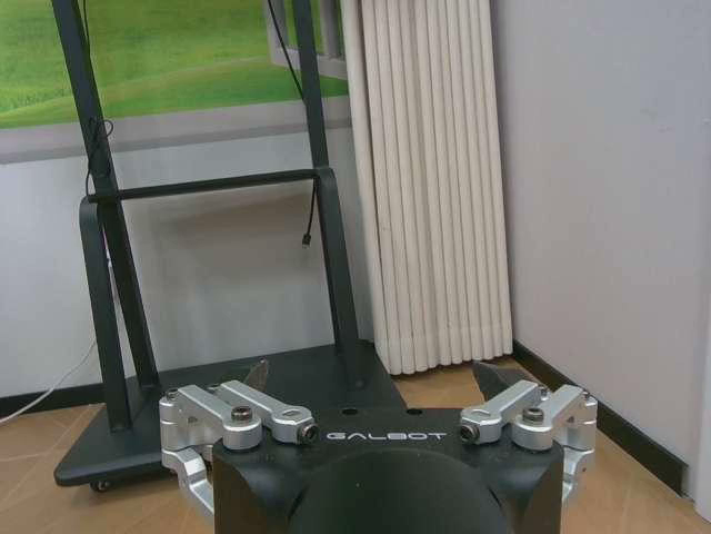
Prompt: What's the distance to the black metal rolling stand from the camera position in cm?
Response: Maybe 89.2 centimeters.

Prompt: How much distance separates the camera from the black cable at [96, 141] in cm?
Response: Maybe 100.3 centimeters.

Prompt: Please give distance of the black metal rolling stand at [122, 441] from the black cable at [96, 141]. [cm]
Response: Roughly 67.2 centimeters.

